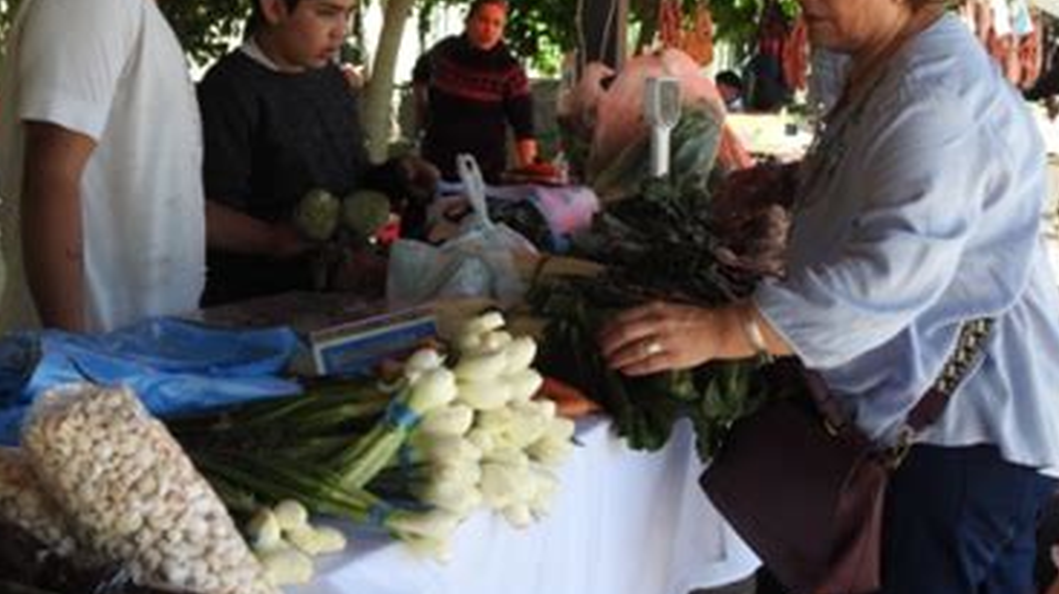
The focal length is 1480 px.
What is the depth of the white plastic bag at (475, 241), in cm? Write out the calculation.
Opposite edges: (389, 252), (537, 252)
Real span ≈ 29.2 cm
Span in pixels = 537 - 389 = 148 px
Depth = focal length · real span / span in pixels = 1480 · 29.2 / 148 = 292.0 cm
